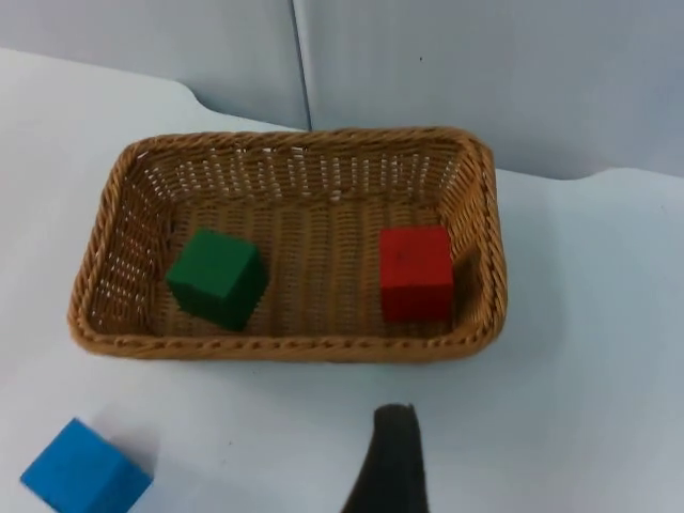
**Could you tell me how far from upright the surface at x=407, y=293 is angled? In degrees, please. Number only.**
2

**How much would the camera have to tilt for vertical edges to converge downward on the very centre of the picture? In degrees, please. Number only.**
34

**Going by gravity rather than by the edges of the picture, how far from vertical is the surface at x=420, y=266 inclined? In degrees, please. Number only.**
89

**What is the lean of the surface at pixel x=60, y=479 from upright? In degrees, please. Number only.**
89

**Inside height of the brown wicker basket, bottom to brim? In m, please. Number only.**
0.06

